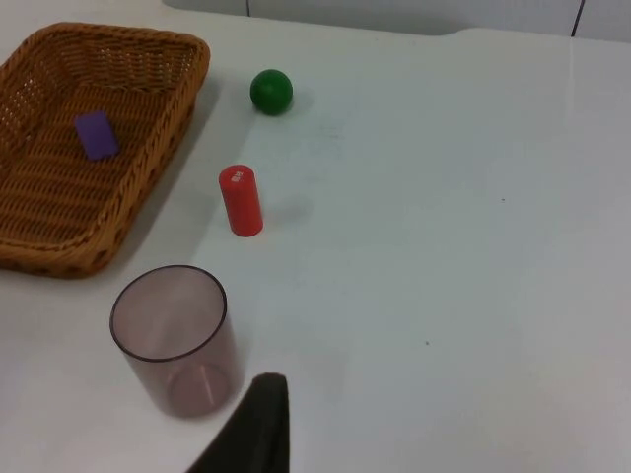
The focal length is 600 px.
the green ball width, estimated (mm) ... 42
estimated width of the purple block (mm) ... 30
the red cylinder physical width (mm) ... 28
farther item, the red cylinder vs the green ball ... green ball
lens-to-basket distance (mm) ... 544
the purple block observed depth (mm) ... 569
